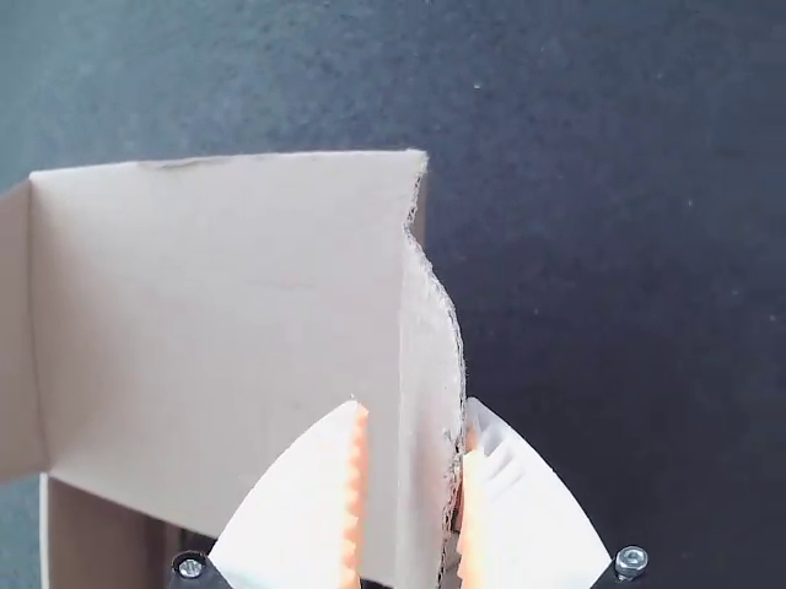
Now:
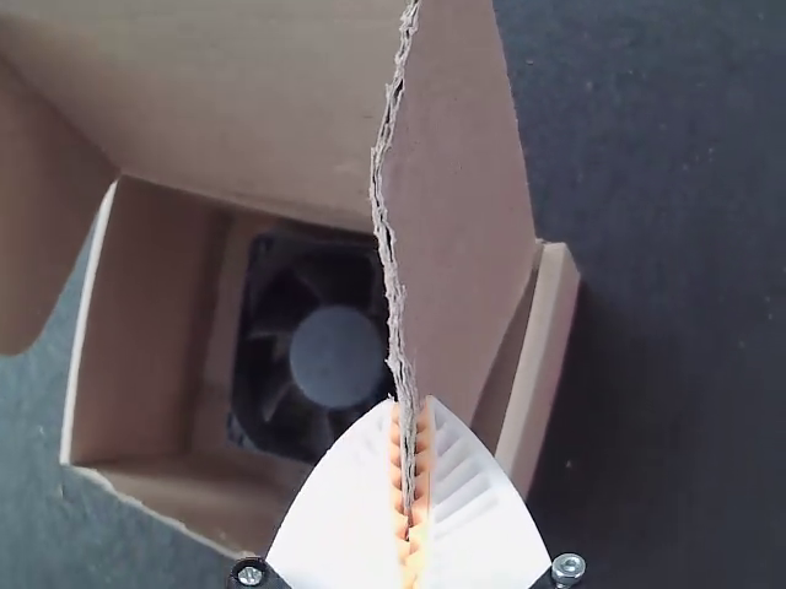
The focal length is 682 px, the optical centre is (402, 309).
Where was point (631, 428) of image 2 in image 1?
out of view
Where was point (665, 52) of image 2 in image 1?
[577, 277]
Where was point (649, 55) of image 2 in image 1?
[559, 285]
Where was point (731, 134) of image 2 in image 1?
[650, 366]
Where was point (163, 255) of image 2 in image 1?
[105, 528]
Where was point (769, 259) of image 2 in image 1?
[687, 496]
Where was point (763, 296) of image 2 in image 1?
[680, 533]
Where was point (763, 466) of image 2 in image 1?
out of view
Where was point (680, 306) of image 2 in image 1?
hidden
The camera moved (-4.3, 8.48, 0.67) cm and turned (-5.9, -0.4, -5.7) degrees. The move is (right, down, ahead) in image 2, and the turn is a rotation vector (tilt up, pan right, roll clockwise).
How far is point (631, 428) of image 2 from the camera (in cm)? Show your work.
In image 1: out of view, so can't triangulate
Depth by eye ≈ 26.2 cm
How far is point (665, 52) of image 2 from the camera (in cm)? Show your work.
In image 1: (577, 277)
Lens distortion: too large to triangulate
Depth by eye ≈ 27.0 cm
